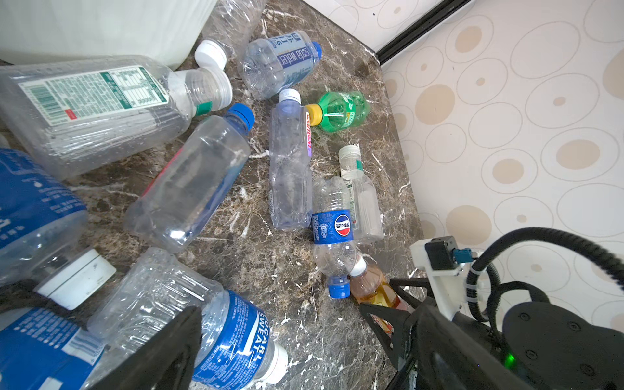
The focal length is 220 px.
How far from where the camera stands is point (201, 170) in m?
0.189

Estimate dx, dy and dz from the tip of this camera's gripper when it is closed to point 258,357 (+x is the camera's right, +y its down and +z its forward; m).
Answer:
(-0.041, 0.074, 0.086)

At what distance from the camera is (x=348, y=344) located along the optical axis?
0.335 metres

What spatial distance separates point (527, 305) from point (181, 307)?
10.97 inches

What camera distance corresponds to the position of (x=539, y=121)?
0.491 meters

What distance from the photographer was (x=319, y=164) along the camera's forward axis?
0.380 metres

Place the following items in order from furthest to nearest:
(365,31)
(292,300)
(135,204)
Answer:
(365,31)
(292,300)
(135,204)

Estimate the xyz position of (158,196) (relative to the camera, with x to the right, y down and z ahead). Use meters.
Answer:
(-0.113, 0.001, 0.163)

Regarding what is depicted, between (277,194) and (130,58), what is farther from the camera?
(277,194)

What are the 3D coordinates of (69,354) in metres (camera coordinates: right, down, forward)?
(-0.134, 0.083, 0.121)

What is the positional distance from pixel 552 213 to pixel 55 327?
78.3 centimetres

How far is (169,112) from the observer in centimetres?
17.8

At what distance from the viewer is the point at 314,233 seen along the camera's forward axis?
1.009 feet

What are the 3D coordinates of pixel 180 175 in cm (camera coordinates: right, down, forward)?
(-10.5, -1.5, 17.7)

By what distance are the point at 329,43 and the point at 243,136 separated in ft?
1.256

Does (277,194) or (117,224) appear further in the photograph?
(277,194)

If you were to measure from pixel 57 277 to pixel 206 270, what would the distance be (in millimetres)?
109

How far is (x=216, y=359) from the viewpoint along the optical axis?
16.1cm

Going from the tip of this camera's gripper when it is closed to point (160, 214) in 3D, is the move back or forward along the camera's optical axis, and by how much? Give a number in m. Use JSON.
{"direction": "forward", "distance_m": 0.067}

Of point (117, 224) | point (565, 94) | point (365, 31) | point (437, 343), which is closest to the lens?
point (437, 343)

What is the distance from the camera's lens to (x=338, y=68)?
1.612 feet

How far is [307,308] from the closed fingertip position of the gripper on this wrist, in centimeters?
22.5

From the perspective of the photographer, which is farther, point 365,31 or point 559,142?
point 365,31

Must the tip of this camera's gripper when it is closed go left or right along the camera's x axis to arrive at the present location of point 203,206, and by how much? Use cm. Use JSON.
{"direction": "left", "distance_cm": 8.8}

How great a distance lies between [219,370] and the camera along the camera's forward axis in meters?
0.163

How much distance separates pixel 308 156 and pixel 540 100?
0.578 metres

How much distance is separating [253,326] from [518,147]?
0.674m
